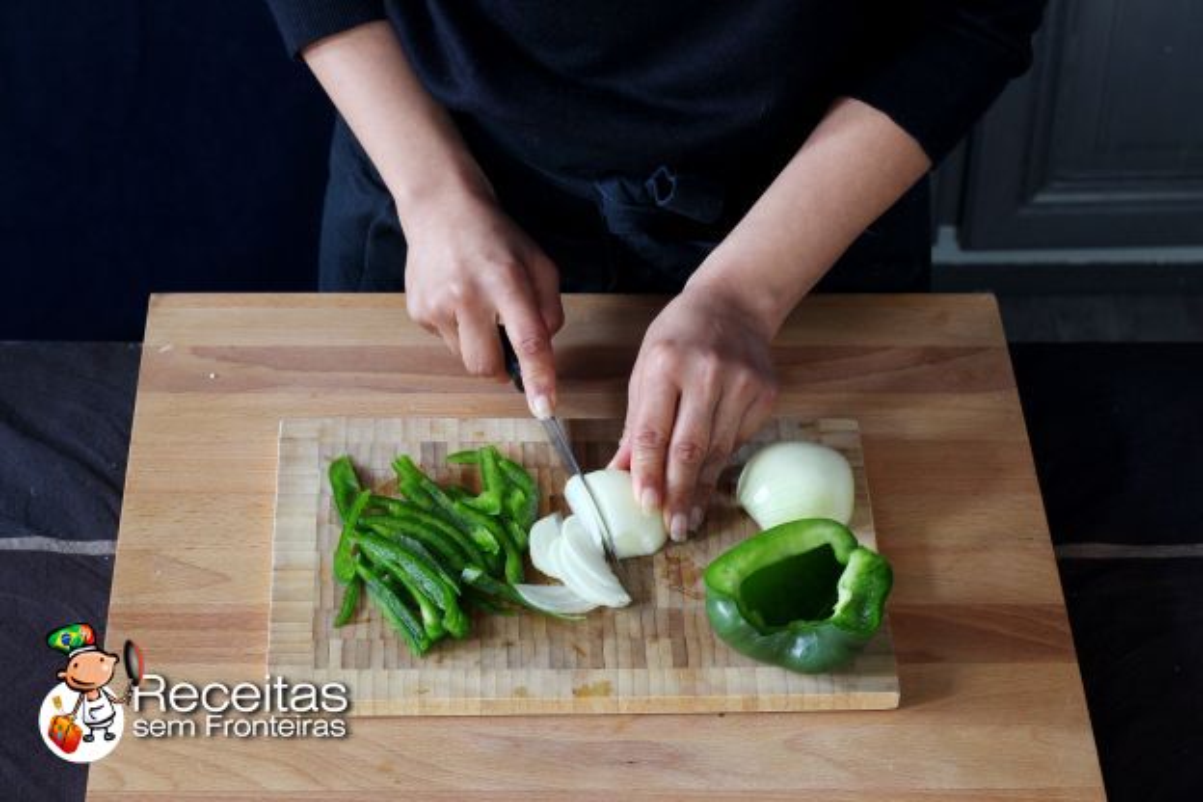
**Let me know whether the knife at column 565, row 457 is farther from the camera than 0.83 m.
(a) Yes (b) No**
(a) Yes

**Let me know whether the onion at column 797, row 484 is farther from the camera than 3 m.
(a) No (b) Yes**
(a) No

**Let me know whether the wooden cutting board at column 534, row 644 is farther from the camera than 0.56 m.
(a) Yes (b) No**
(a) Yes

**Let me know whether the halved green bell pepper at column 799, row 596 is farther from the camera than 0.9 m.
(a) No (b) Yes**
(b) Yes

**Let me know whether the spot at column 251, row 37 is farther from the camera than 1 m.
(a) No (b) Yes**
(b) Yes

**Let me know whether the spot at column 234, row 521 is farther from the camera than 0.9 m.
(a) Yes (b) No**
(a) Yes

